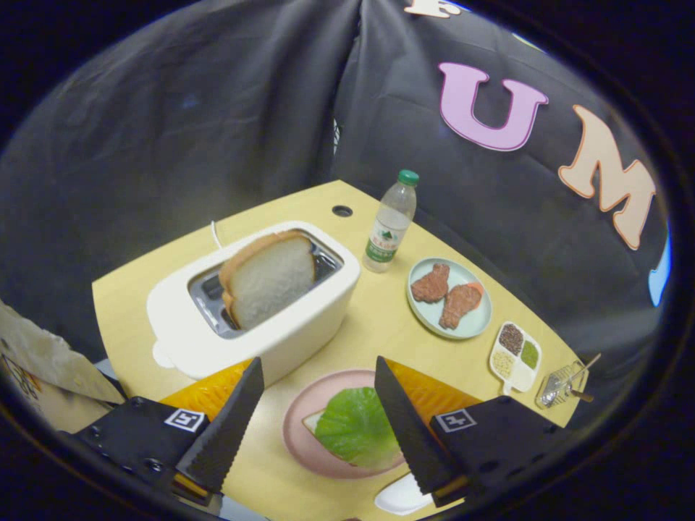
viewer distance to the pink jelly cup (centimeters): not visible
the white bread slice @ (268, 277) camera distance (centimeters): 16.6
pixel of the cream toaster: (293, 330)
